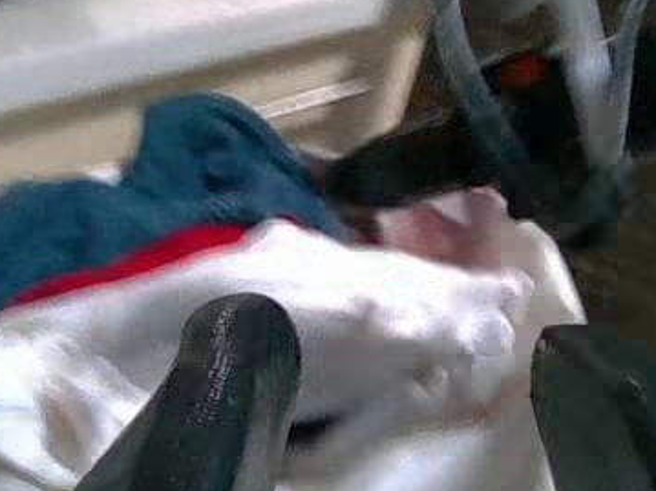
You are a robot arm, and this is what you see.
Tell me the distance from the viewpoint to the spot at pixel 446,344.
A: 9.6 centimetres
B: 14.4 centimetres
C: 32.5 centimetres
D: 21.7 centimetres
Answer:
C
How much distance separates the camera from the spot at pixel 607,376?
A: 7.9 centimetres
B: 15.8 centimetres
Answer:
A
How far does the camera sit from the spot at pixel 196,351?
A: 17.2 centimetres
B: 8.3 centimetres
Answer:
B
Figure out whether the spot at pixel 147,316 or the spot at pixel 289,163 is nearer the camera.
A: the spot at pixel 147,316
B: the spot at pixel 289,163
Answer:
A
